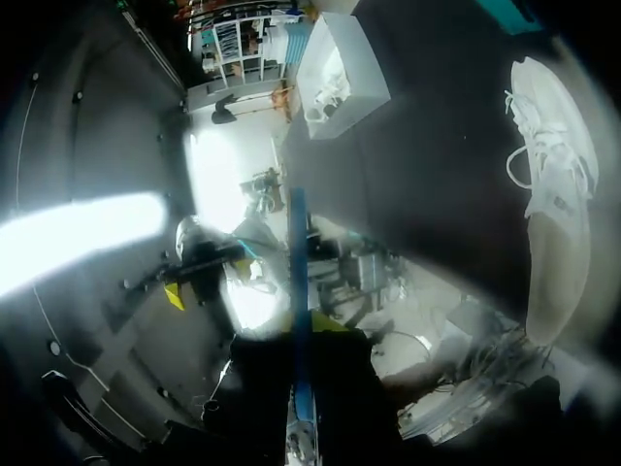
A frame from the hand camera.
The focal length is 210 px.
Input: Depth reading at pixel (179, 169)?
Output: From the lens, pixel (179, 169) is about 3.86 metres away.
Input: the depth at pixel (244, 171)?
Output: Along the camera's viewing axis, pixel (244, 171) is 4.23 metres out.
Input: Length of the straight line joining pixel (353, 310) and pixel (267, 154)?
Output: Measured in 3D, the distance from pixel (353, 310) to pixel (267, 154) is 3.67 metres.
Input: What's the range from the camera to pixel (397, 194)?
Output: Seen from the camera, pixel (397, 194) lies at a depth of 0.45 metres.
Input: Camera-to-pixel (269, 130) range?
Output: The z-distance from the camera to pixel (269, 130) is 4.20 metres.
